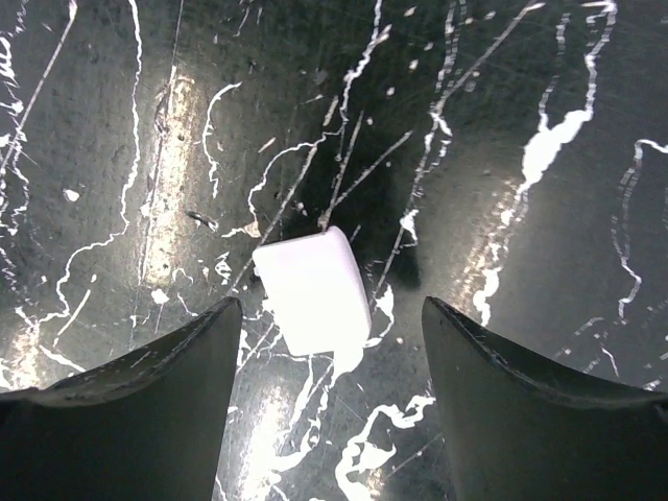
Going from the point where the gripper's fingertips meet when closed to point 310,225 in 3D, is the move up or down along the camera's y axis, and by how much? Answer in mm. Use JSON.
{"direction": "up", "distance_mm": 30}

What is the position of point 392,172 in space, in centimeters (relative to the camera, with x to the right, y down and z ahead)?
(1.9, -2.9, 14.3)

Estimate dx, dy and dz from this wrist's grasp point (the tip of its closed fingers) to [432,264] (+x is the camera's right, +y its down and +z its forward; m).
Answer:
(0.038, -0.016, 0.007)

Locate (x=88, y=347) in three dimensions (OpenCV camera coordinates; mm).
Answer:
(-108, 40, 175)

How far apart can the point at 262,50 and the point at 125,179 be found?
0.066 metres

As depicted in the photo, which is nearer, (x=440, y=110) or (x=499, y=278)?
(x=440, y=110)

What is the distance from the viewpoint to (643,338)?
0.550 ft

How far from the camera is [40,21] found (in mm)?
126

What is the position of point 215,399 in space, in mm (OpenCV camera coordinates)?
(-35, 41, 116)

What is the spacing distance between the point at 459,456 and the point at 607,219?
10.3 cm

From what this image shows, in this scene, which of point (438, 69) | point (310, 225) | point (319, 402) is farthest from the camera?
point (319, 402)

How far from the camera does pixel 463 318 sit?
11.8 centimetres

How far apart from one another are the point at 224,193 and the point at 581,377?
121 mm

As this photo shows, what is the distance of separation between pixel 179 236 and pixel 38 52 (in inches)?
2.85

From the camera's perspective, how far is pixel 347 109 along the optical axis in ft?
0.442

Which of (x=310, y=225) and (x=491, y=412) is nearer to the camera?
(x=491, y=412)

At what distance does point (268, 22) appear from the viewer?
0.125 metres

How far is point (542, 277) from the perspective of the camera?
0.158 metres

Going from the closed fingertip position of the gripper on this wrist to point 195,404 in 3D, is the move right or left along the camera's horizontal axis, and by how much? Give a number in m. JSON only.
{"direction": "left", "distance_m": 0.033}

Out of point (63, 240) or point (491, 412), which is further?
point (63, 240)

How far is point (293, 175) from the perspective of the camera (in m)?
0.144

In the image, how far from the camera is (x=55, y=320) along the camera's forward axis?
0.557 ft

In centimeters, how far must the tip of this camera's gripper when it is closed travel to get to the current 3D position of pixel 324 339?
2.1

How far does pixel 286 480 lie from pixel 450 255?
0.142m

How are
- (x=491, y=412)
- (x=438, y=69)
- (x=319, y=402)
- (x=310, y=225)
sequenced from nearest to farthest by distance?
(x=491, y=412), (x=438, y=69), (x=310, y=225), (x=319, y=402)

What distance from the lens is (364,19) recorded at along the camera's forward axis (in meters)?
0.124

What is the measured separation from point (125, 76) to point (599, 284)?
0.614 ft
